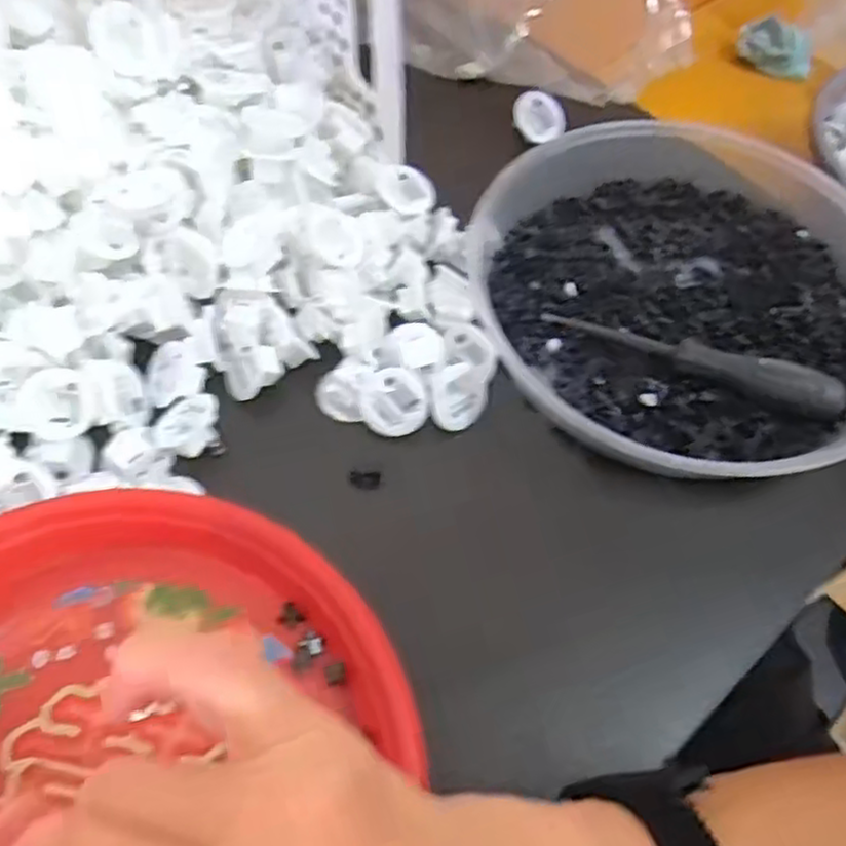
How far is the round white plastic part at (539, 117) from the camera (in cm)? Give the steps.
Edge pixels: (512, 117), (565, 117)
Actual span ≈ 3.4 cm
Apparent span = 565 - 512 = 53 px
Focal length ≈ 760 px
Distance = focal length * actual span / apparent span = 760 * 3.4 / 53 = 48.8 cm
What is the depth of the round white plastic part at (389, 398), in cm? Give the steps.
Edge pixels: (393, 367), (393, 437)
Actual span ≈ 3.5 cm
Apparent span = 437 - 367 = 70 px
Distance = focal length * actual span / apparent span = 760 * 3.5 / 70 = 38.0 cm
